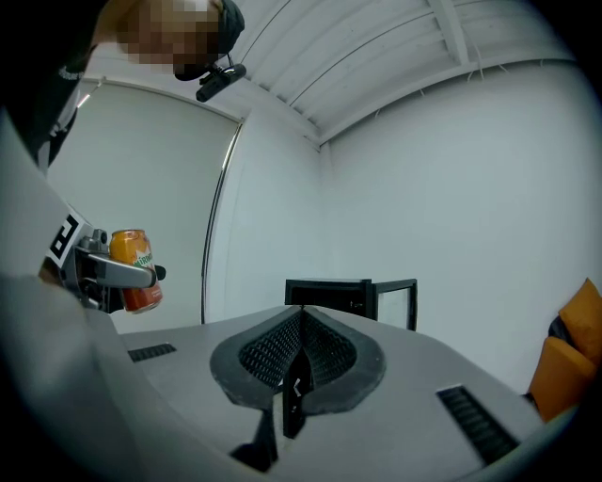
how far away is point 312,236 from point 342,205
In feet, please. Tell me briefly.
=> Just about 1.5 feet.
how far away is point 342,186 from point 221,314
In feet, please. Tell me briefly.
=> Just about 5.2 feet.
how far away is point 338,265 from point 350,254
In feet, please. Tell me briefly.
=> Just about 0.6 feet.
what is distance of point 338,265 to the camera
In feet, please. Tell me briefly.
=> Its depth is about 4.5 feet.
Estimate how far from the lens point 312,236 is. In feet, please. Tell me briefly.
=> Close to 4.6 feet.
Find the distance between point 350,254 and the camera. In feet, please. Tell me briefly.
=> Roughly 4.3 feet from the viewpoint.
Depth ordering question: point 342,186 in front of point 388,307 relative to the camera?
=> no
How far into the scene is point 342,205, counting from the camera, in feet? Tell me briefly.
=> The depth is 4.7 feet.
